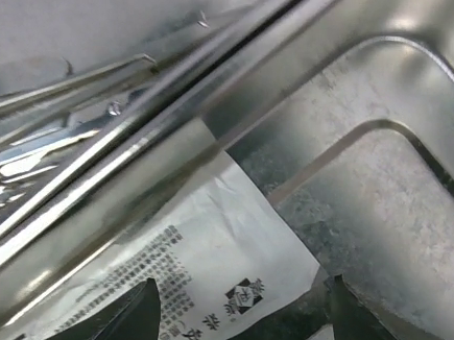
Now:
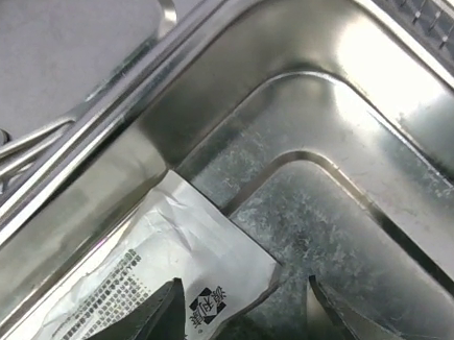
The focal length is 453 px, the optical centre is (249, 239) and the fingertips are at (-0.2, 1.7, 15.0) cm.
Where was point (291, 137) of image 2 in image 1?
[375, 104]
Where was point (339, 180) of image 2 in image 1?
[421, 153]
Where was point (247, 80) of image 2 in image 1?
[337, 44]
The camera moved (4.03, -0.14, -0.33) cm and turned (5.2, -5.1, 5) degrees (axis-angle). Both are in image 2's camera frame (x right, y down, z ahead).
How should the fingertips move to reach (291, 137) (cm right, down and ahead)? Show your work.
In image 1: (375, 104)
Lens distortion: small
Without the rotation = (375, 104) rotated by (-5.2, 5.1, -5) degrees = (405, 132)
Parallax in x = 405 - 291 = 114 px
Pixels from centre = 405 - 249 = 156 px
Depth = (focal length × move right - pixels from centre × move ahead) / parallax = (453 × 4.03 - 156 × (-0.33)) / 114 = (1825.59 - (-51.48)) / 114 = 1877.07 / 114 = 16.5 cm
Right of the camera = (x - centre x) × depth / focal length = (291 - 249) × 16.5 / 453 = 1.5 cm
Down from the camera = (y - centre y) × depth / focal length = (137 - 239) × 16.5 / 453 = -3.7 cm
Offset = (right, down, depth) - fingertips = (1.5, -3.7, 16.5) - (-0.2, 1.7, 15.0) = (1.7, -5.4, 1.5) cm
If I closed now, would that point be between the fingertips? no
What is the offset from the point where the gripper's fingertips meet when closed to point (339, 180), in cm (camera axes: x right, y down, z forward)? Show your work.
In image 1: (421, 153)
Lens distortion: small
Without the rotation = (421, 153) rotated by (-5.2, 5.1, -5) degrees = (459, 176)
Parallax in x = 459 - 339 = 120 px
Pixels from centre = 459 - 249 = 210 px
Depth = (focal length × move right - pixels from centre × move ahead) / parallax = (453 × 4.03 - 210 × (-0.33)) / 120 = (1825.59 - (-69.3)) / 120 = 1894.89 / 120 = 15.8 cm
Right of the camera = (x - centre x) × depth / focal length = (339 - 249) × 15.8 / 453 = 3.1 cm
Down from the camera = (y - centre y) × depth / focal length = (180 - 239) × 15.8 / 453 = -2.1 cm
Offset = (right, down, depth) - fingertips = (3.1, -2.1, 15.8) - (-0.2, 1.7, 15.0) = (3.3, -3.8, 0.8) cm
If I closed now, would that point be between the fingertips? no
